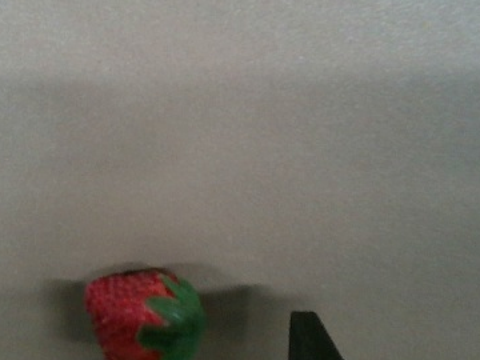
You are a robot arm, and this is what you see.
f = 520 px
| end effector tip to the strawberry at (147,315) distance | 17 mm. |
